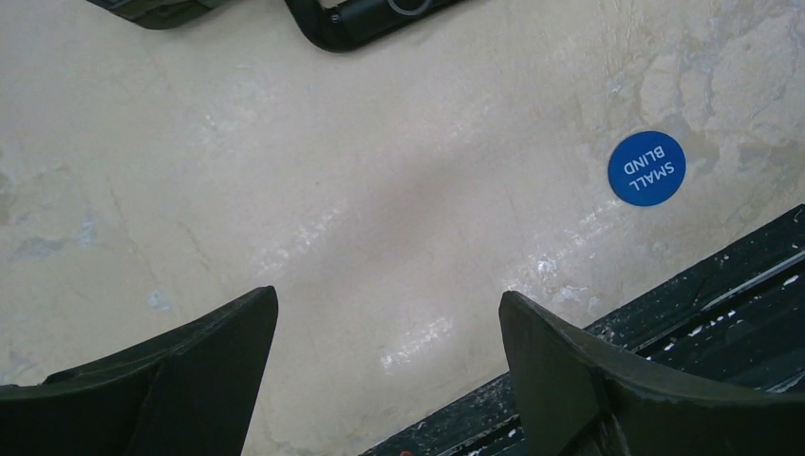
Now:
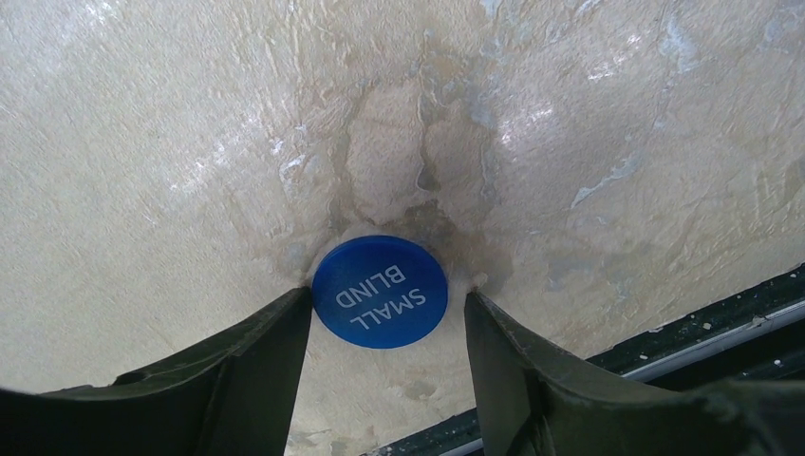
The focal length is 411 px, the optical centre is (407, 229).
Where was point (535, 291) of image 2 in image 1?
[732, 171]
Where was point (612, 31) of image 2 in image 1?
[767, 31]
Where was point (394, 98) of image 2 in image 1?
[667, 59]
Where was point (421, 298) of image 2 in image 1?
[671, 169]
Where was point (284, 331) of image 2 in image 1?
on the gripper
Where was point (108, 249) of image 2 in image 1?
[504, 136]
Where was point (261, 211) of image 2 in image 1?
[592, 115]
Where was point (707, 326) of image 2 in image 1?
out of view
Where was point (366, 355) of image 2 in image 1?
[629, 217]
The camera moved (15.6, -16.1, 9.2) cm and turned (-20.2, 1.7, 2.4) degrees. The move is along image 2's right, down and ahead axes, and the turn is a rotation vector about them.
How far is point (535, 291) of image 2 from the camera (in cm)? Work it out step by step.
Match in image 1: (732, 171)
Lens distortion: small
With the camera's turn undone = (732, 171) rotated by (20.2, -1.7, -2.4) degrees = (746, -4)
Shift in y = -4 - 291 = -295 px
Pixels from centre = -4 - 229 = -233 px
Depth = (focal length * move down - pixels from centre * move ahead) / shift = (411 * (-16.1) - (-233) * 9.2) / (-295) = (-6617.1 - (-2143.6)) / (-295) = -4473.5 / (-295) = 15.2 cm
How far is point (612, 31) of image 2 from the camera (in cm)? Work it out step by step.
Match in image 1: (767, 31)
Lens distortion: small
With the camera's turn undone = (767, 31) rotated by (20.2, -1.7, -2.4) degrees = (834, -206)
Shift in y = -206 - 31 = -237 px
Pixels from centre = -206 - 229 = -435 px
Depth = (focal length * move down - pixels from centre * move ahead) / shift = (411 * (-16.1) - (-435) * 9.2) / (-237) = (-6617.1 - (-4002)) / (-237) = -2615.1 / (-237) = 11.0 cm
